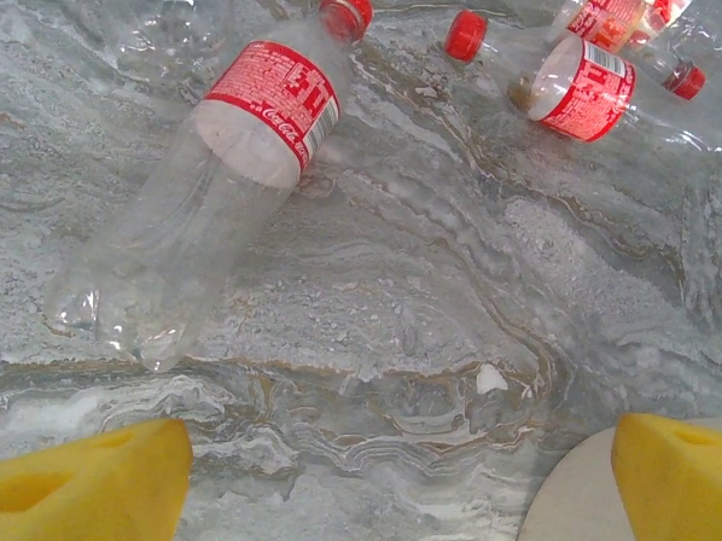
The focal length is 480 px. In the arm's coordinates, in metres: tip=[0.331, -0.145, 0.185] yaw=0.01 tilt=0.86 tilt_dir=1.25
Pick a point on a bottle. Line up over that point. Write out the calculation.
Bottle: at (140, 288)
Going straight down, the gripper lands at: (283, 440)
Gap right in the picture ≈ -0.070 m
Gap up in the picture ≈ 0.061 m
Picture right, in the arm's axes = (cos(yaw), sin(yaw)) = (cos(0.01), sin(0.01)) = (1.000, 0.010)
Picture up, in the arm's axes = (-sin(yaw), cos(yaw)) = (-0.010, 1.000)
Move = gap right * picture right + gap up * picture up = -0.070 * (1.000, 0.010) + 0.061 * (-0.010, 1.000) = (-0.071, 0.060) m
Target = tip + move = (0.331, -0.145) + (-0.071, 0.060) = (0.260, -0.085) m
Distance to move = sqrt((-0.071)^2 + 0.060^2) = 0.093 m
Lined up before moving (within 0.02 m)? 0.093 >= 0.02, so no
